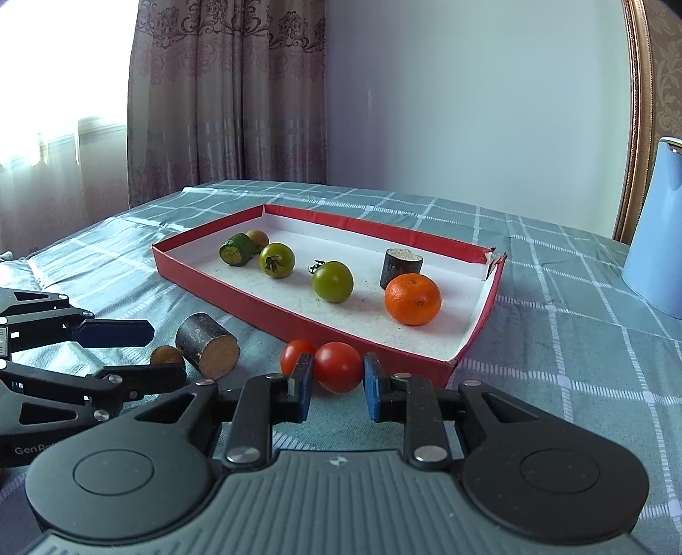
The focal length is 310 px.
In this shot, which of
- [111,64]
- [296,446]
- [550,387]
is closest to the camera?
[296,446]

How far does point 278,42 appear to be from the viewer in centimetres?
102.9

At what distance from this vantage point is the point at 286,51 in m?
1.048

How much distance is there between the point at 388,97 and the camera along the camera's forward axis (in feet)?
3.627

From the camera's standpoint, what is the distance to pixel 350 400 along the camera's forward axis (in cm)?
18.3

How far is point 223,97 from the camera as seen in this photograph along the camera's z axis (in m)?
0.893

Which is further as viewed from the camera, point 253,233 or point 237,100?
point 237,100

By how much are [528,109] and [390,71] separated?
0.556m

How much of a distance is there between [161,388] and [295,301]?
0.147m

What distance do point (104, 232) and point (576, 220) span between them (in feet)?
4.179

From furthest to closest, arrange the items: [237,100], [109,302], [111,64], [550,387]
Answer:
1. [237,100]
2. [111,64]
3. [109,302]
4. [550,387]

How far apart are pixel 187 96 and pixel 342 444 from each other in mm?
1090

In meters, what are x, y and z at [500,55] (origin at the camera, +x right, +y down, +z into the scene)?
(0.556, -0.775, 0.765)

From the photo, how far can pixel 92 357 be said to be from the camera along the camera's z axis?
19.5 centimetres

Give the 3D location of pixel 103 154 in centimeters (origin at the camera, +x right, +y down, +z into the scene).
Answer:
(-76.5, -42.8, 77.9)

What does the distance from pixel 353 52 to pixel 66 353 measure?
1.410m

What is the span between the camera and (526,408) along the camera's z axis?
6.8 cm

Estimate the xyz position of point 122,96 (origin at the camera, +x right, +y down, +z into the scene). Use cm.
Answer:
(-69.4, -61.0, 72.9)

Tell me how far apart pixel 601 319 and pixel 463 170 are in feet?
3.075

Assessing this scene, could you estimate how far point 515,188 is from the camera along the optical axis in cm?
93.9

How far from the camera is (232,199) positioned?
605 mm

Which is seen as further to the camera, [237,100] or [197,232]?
[237,100]

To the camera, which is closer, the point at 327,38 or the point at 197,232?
the point at 197,232
